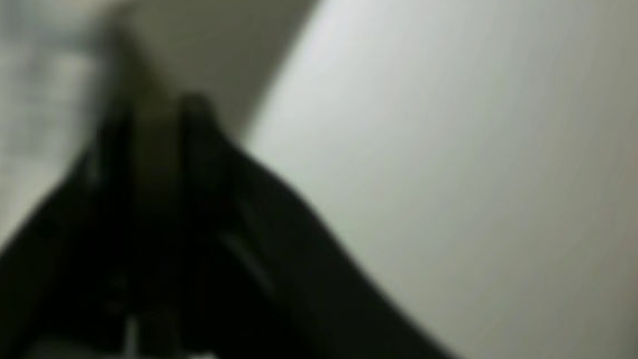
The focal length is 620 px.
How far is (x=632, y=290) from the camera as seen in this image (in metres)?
0.150

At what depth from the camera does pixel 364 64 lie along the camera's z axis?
13.9cm

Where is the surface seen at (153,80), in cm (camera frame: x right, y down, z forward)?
(-3.5, -2.1, 12.6)

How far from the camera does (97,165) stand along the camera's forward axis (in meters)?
0.090

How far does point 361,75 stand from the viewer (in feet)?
0.454

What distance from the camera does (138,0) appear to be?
0.127 m

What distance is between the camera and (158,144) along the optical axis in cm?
9.3

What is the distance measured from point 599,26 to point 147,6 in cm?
9.9

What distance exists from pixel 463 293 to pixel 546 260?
0.019 meters

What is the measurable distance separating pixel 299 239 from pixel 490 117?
0.253 feet

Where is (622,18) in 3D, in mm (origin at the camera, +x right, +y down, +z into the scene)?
(65, -36, 155)

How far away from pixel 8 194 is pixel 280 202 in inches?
2.55

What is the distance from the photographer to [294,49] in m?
0.135

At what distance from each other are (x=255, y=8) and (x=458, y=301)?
76 mm

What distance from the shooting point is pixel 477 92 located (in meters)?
0.145

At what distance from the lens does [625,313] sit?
0.490 feet

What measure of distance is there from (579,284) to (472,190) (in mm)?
30

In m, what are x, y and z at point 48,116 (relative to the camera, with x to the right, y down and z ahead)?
(-0.056, -0.013, 0.120)
